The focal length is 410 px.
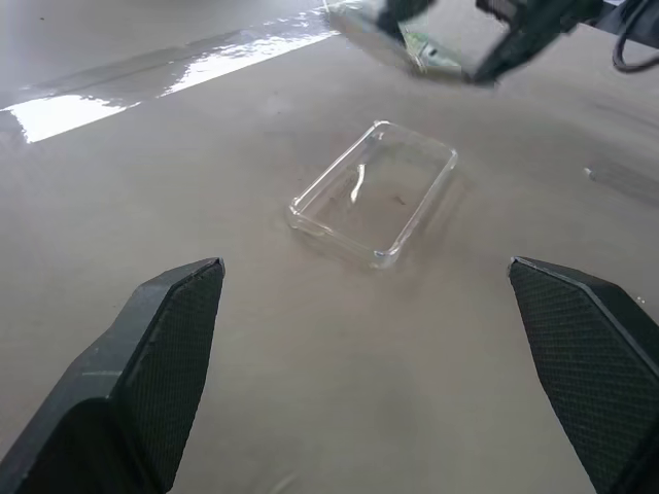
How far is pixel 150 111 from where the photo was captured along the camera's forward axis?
0.238 m

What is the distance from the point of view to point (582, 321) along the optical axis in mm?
74

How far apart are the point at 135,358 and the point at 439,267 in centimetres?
15.4

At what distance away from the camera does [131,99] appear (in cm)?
24.5

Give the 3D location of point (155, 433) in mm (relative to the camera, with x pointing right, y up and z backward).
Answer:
(-28, -29, -64)

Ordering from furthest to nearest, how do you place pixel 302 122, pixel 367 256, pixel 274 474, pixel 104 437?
pixel 302 122, pixel 367 256, pixel 274 474, pixel 104 437

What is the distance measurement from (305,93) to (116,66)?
12.8 centimetres

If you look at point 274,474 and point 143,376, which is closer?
point 143,376

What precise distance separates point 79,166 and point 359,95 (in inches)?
7.33

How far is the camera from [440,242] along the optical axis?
20.4 cm

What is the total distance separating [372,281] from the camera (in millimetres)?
180

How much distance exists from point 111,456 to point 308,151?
0.662ft

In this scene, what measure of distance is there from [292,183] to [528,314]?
0.488 ft

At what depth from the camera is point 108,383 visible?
56 millimetres

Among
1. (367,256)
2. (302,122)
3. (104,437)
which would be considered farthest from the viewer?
(302,122)

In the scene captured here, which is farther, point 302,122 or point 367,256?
point 302,122

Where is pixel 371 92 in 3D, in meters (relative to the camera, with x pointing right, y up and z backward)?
(0.030, 0.115, -0.297)

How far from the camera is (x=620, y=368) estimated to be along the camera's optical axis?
0.064 meters

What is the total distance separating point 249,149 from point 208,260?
0.147 metres

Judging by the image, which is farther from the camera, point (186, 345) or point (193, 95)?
point (193, 95)

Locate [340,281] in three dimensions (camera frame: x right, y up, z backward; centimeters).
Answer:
(0.5, -1.4, -17.8)

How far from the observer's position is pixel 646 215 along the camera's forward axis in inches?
10.09

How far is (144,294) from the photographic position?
0.074 metres
